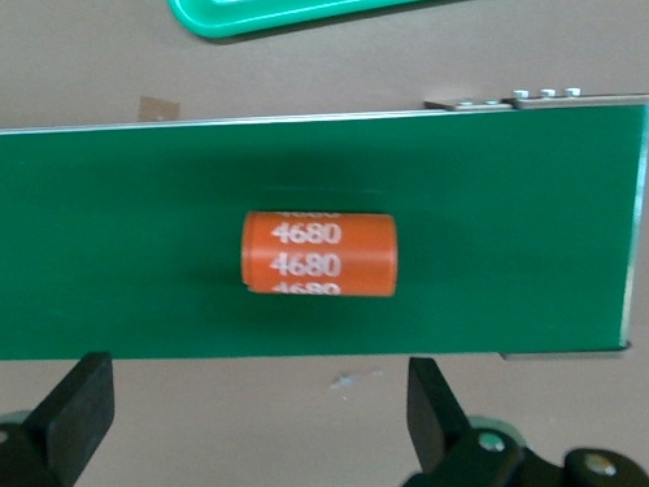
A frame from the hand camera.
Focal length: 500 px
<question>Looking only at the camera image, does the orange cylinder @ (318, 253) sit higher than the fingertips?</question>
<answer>Yes.</answer>
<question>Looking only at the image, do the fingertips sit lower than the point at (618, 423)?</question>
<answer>No.</answer>
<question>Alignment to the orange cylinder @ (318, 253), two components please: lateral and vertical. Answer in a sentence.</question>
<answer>To aim the arm at the orange cylinder @ (318, 253), jog it 2.3 cm right and 1.2 cm up.</answer>
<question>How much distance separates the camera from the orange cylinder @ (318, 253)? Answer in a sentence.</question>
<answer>The distance from the camera to the orange cylinder @ (318, 253) comes out to 26.5 cm.</answer>
